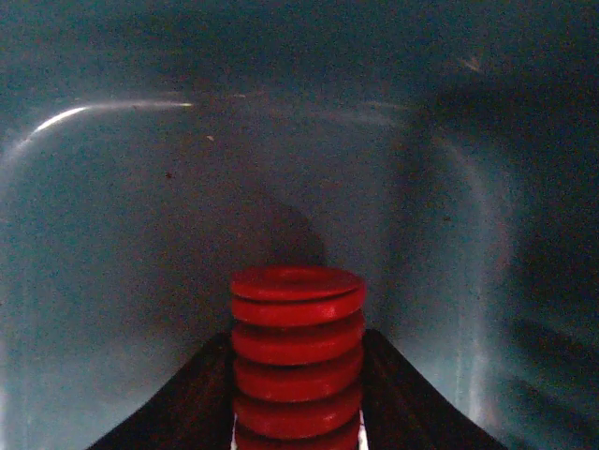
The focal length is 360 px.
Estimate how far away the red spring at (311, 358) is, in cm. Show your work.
Real size ~ 2.7 cm
Opposite edges: (237, 358), (362, 358)
Apparent size = 362 - 237 = 125 px
Distance from the camera = focal length * real size / apparent size = 360 * 2.7 / 125 = 7.8 cm
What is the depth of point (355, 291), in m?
0.079
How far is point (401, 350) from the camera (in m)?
0.099
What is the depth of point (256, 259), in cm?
9.5
